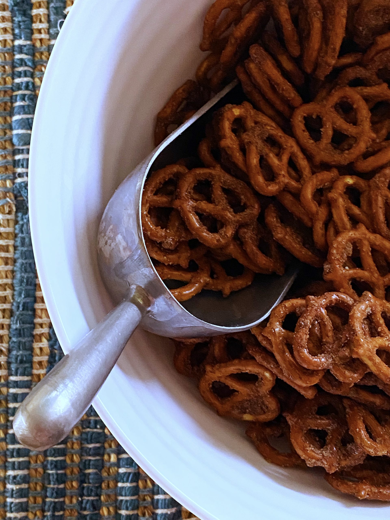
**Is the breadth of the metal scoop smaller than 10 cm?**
Yes.

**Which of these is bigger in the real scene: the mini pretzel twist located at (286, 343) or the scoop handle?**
The scoop handle.

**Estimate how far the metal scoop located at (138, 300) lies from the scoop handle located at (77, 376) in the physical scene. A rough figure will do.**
Around 7 cm.

